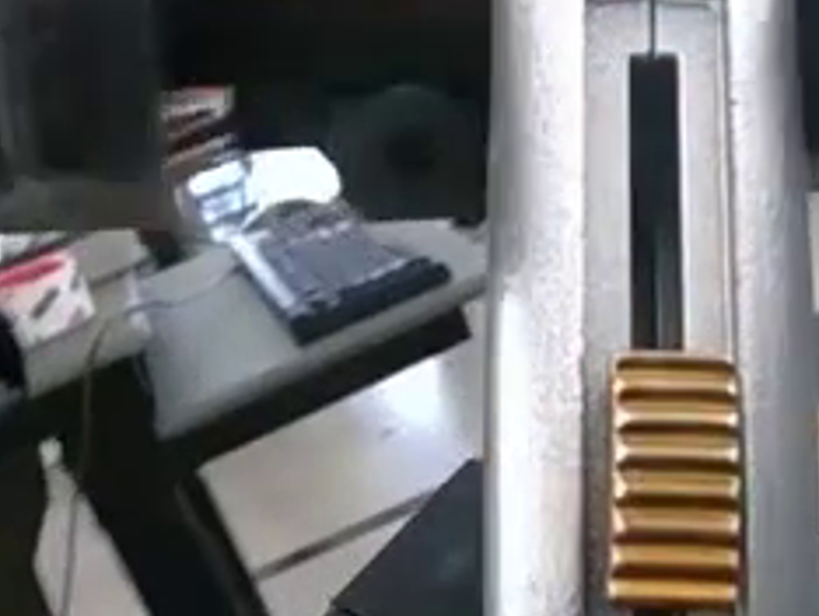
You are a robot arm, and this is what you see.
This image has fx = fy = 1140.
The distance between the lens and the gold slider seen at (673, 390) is 6.3 centimetres.
